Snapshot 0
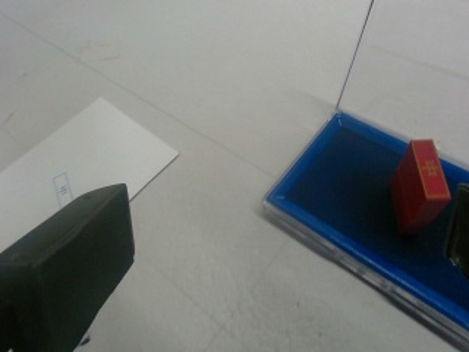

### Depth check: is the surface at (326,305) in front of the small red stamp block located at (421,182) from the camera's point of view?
Nope

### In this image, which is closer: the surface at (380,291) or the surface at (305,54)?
The surface at (380,291) is nearer.

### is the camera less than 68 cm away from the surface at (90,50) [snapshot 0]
Yep

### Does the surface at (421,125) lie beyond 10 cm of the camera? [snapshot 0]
Yep

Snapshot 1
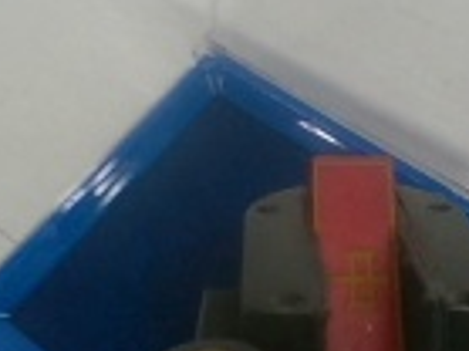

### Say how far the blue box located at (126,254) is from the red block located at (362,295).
Around 7.0 cm.

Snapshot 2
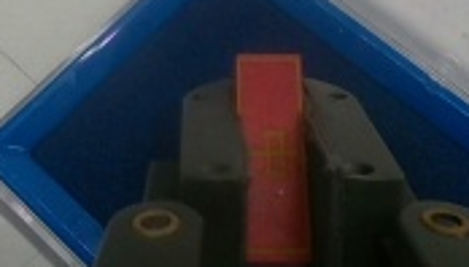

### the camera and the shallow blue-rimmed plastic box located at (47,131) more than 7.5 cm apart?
Yep

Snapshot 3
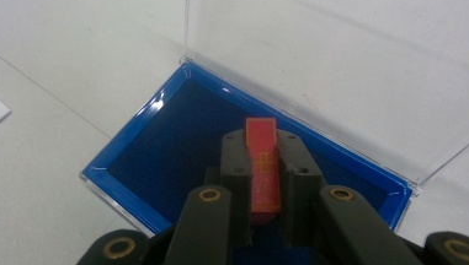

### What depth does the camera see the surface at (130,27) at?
Approximately 19.4 cm.

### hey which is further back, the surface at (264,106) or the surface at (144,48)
That would be the surface at (144,48).

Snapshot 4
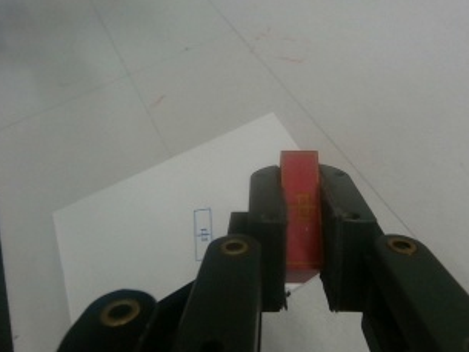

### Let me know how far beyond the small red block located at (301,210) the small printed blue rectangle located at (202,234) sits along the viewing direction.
About 9.5 cm.

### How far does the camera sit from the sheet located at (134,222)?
The sheet located at (134,222) sits about 19.8 cm away.

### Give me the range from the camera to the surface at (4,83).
That's 28.1 cm.

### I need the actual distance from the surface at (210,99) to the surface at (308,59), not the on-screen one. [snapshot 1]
3.5 cm

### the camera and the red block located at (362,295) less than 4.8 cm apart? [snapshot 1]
Nope

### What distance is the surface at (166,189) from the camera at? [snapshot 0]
Approximately 22.6 cm.

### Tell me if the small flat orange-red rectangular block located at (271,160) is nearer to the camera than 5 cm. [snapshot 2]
Nope

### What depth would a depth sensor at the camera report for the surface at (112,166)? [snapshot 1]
Its depth is about 15.9 cm.

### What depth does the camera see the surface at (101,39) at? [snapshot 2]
About 13.5 cm.

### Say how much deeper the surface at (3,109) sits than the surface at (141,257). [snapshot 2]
8.1 cm farther.

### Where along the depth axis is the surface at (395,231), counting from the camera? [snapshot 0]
Approximately 16.7 cm.

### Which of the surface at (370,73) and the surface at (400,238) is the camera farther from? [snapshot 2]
The surface at (370,73) is deeper.

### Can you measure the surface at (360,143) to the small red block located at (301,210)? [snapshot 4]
Estimated: 12.7 cm.

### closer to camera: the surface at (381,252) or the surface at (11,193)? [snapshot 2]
The surface at (381,252), by the look of it.

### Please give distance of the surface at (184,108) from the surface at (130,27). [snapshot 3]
Approximately 9.4 cm.

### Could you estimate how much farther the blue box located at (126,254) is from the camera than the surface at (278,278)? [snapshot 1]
About 6.8 cm further away.

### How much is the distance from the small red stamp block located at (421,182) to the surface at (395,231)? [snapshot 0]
Best guess: 4.2 cm.

